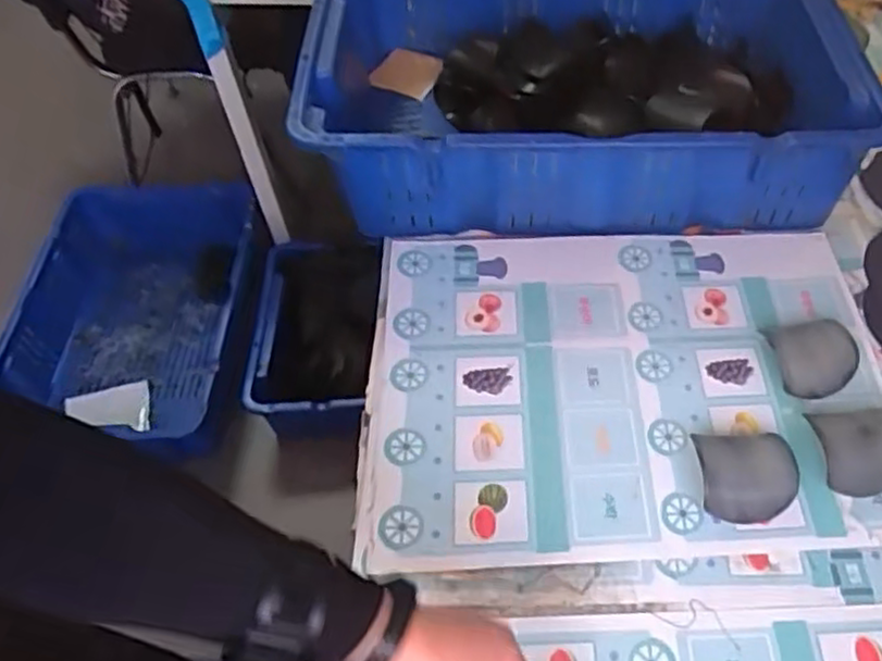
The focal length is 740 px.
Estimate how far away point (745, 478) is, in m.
0.675
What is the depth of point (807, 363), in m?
0.762
